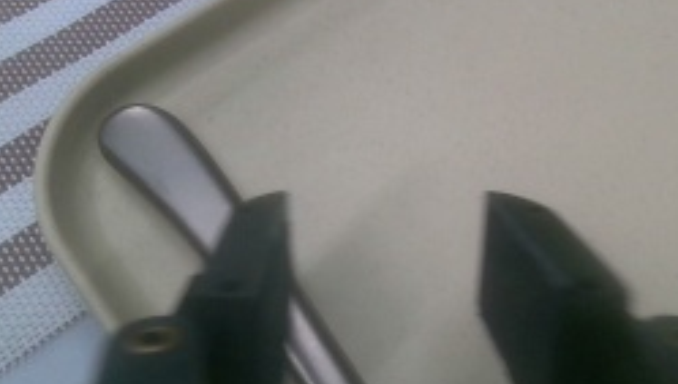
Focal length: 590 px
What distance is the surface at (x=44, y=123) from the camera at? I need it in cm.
Somewhere near 14.5 centimeters.
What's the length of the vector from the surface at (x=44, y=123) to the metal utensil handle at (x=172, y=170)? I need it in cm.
approx 3.7 centimeters
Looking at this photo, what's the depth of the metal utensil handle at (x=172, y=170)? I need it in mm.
Around 137 millimeters.
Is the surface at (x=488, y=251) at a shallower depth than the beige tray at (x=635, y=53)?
Yes
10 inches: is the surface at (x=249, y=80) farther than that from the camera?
No
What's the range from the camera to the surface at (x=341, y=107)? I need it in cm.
The surface at (x=341, y=107) sits about 14.7 centimeters away.
